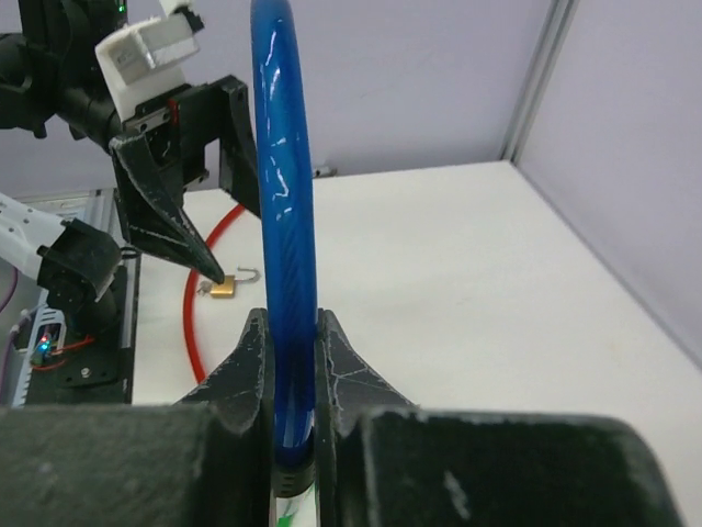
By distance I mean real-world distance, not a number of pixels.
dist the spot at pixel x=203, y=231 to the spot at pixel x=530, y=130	25 inches
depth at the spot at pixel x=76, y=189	31 inches
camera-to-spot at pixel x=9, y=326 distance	23 inches
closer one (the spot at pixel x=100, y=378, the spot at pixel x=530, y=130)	the spot at pixel x=100, y=378
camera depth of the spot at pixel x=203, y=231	30 inches
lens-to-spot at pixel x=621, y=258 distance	31 inches
